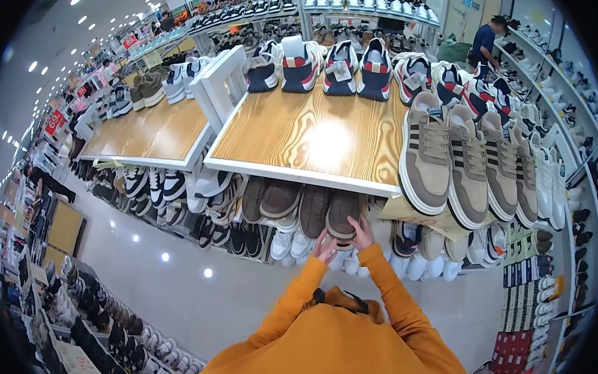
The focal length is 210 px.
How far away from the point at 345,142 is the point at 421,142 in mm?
171

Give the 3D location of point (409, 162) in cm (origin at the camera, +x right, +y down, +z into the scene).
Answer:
(21.2, -4.8, 35.7)

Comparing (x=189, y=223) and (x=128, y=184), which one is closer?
(x=128, y=184)

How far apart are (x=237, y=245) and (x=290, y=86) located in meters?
0.87

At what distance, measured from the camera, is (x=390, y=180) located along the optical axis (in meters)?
0.39

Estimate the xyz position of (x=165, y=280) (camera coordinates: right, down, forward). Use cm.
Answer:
(-180.5, 124.6, 215.9)

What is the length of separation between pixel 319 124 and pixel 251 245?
80.9cm

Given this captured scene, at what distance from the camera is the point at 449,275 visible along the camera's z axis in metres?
0.80

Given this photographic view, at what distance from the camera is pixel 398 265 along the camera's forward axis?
2.960ft

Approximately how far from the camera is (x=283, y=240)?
99.9cm

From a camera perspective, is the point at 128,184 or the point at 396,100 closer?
the point at 396,100

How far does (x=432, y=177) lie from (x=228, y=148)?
0.45m

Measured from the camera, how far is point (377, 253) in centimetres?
48.5

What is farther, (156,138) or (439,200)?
(156,138)

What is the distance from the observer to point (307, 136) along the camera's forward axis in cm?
47.1

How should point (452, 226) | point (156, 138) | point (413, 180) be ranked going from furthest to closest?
point (156, 138) > point (452, 226) > point (413, 180)

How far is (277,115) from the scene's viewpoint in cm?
52.0

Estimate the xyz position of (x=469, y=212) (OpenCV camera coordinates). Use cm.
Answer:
(31.5, 4.5, 28.5)

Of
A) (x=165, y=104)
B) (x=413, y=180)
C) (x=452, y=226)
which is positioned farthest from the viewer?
(x=165, y=104)

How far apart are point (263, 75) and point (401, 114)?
0.40 metres

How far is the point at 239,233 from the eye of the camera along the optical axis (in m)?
1.07

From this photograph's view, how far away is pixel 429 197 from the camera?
310 mm

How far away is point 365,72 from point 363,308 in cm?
65.6
